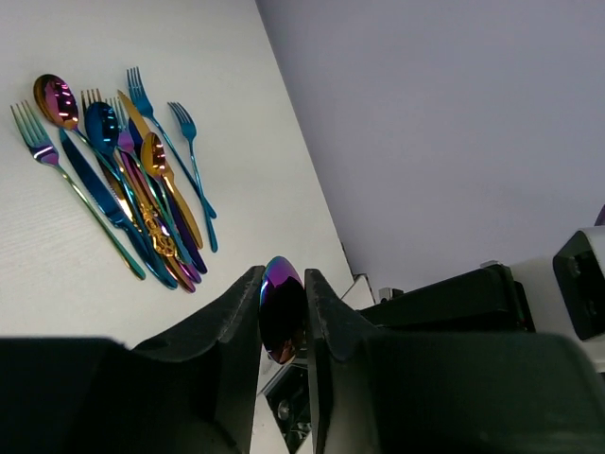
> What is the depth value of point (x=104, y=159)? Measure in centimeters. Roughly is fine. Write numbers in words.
forty centimetres
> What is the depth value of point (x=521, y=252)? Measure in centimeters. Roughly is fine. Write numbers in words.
sixty-six centimetres
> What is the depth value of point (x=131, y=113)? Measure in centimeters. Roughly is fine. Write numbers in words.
forty-four centimetres
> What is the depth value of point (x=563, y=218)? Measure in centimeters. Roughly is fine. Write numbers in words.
sixty-one centimetres
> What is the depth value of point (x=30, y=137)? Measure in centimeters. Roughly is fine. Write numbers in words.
thirty-five centimetres
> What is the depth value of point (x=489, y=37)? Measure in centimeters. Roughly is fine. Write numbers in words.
fifty-seven centimetres
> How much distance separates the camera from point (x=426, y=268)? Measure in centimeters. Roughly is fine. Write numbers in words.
seventy-seven centimetres
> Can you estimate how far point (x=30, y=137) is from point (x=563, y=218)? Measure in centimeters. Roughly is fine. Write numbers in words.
seventy-five centimetres
